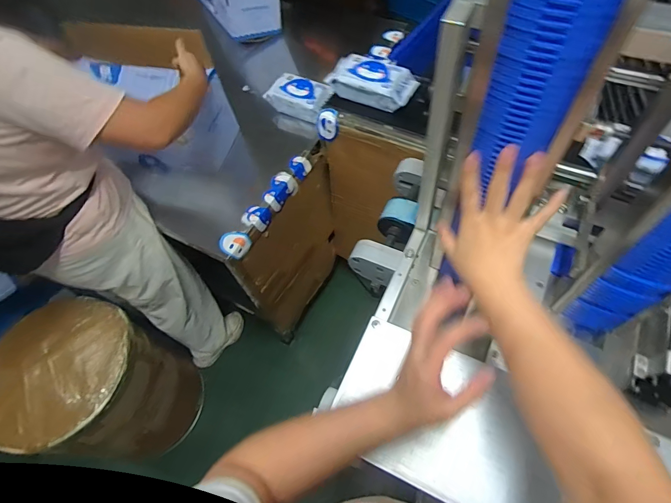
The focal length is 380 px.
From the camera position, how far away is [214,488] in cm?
35.6

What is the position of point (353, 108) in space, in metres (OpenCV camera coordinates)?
(0.052, -0.388, 1.043)

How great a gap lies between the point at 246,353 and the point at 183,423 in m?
0.308

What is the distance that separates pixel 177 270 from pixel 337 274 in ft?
2.239

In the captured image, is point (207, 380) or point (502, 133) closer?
point (502, 133)

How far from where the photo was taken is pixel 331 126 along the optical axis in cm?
102.6

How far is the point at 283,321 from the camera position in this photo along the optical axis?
1322mm

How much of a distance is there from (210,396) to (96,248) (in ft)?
2.517

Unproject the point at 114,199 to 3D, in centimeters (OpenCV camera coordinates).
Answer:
(-48.6, -11.5, 86.8)

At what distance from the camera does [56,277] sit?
86.5 centimetres

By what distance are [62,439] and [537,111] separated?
114.1 cm

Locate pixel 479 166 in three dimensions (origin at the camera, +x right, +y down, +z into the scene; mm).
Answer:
(159, -94, 417)

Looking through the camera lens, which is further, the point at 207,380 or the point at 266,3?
the point at 207,380

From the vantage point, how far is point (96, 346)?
3.290ft

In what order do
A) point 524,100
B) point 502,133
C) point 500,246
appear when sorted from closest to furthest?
point 524,100 → point 502,133 → point 500,246

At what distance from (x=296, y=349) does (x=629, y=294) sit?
3.770 ft

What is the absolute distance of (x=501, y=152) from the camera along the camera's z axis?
39.2cm

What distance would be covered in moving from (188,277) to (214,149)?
370mm

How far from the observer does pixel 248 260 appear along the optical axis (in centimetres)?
101.4

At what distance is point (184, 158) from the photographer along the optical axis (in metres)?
0.990

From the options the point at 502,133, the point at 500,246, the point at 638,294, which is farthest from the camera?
the point at 638,294

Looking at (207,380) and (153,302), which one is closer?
(153,302)

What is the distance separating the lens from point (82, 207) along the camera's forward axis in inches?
31.66
